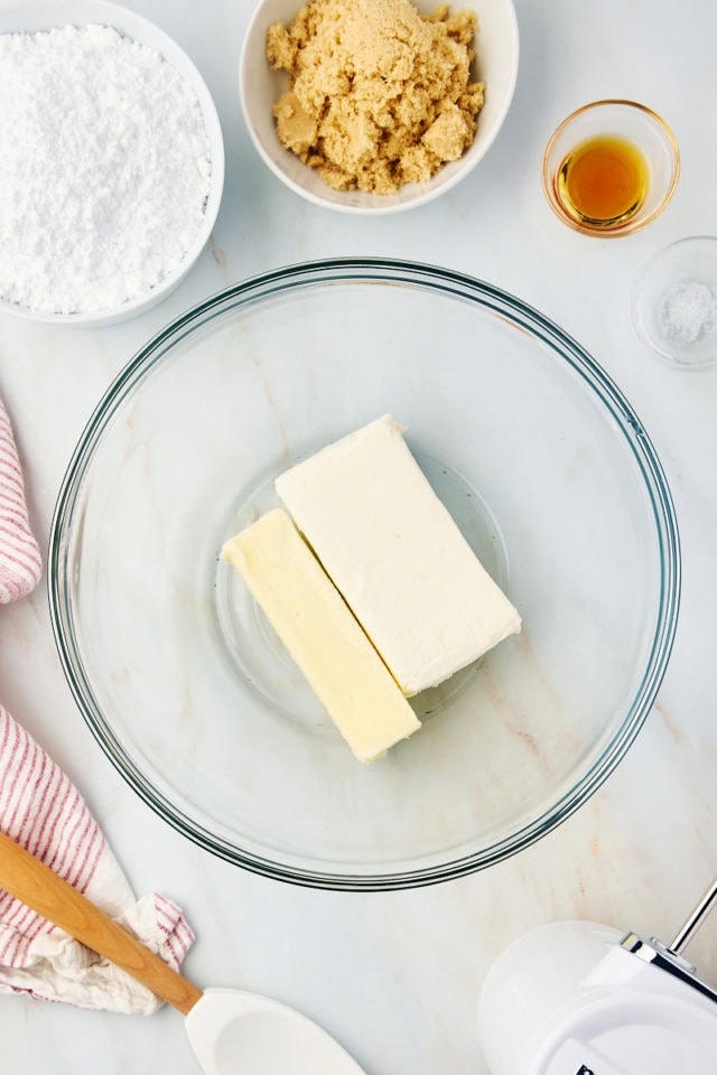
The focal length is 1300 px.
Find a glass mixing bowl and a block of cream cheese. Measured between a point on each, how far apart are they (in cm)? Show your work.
Glass mixing bowl: at (502, 496), depth: about 60.5 cm
Block of cream cheese: at (397, 557), depth: about 56.4 cm
Gap across the image: about 5.7 cm
Depth gap = 60.5 - 56.4 = 4.1 cm
Straight-line distance = sqrt(gap across the image^2 + depth gap^2) = sqrt(5.7^2 + 4.1^2) = 7.0 cm
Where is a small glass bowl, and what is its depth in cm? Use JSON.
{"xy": [631, 132], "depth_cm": 61.2}
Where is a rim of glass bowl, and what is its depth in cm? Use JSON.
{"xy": [434, 284], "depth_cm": 58.7}
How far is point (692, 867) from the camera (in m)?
0.614
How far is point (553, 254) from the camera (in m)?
0.615
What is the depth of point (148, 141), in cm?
57.0
